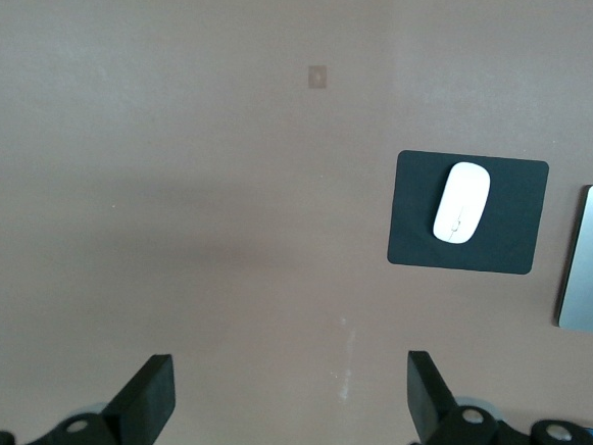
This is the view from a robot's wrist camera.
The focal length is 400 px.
width across the mouse ... 6 centimeters
physical length of the mouse ... 11 centimeters
camera range to the mouse ... 53 centimeters
